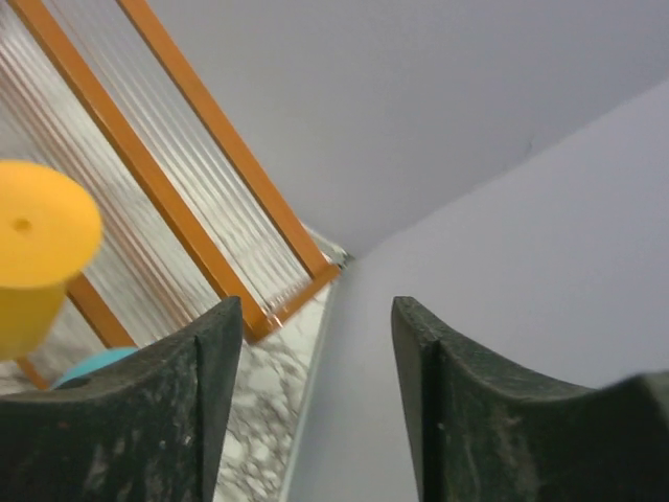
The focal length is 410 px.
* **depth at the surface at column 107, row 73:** 31.2 centimeters
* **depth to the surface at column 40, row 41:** 28.3 centimeters
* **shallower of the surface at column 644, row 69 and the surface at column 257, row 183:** the surface at column 257, row 183
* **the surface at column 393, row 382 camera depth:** 57.4 centimeters
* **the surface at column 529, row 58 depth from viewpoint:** 49.3 centimeters
